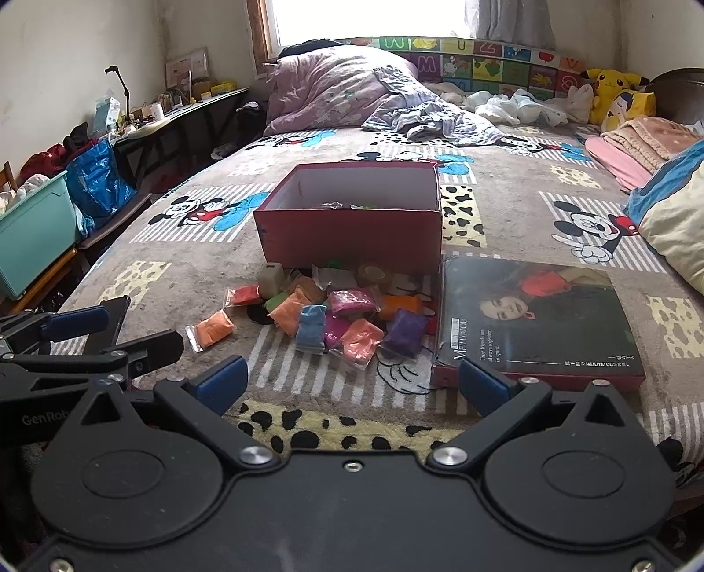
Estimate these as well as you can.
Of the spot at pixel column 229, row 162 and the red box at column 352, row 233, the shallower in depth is the red box at column 352, row 233.
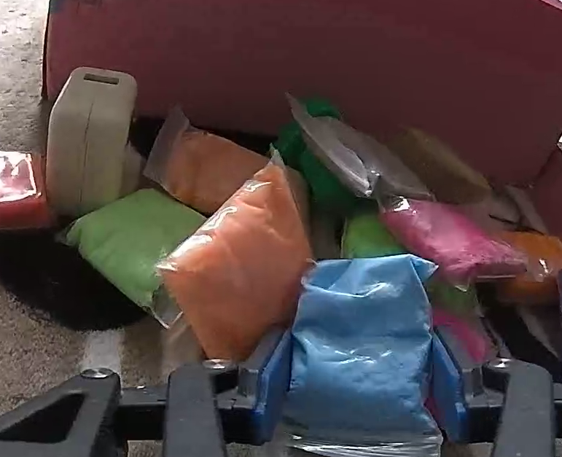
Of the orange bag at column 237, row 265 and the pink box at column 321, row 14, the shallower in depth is the orange bag.
